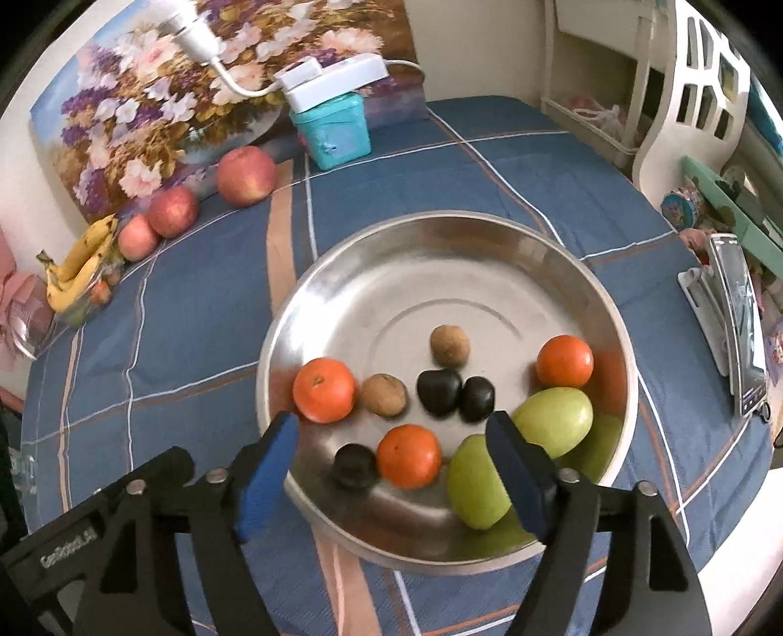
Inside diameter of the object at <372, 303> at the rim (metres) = 0.231
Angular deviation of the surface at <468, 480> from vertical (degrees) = 58
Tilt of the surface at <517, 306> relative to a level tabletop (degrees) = 8
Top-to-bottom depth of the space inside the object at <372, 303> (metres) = 0.032
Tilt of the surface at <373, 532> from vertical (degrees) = 27
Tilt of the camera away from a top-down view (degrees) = 31
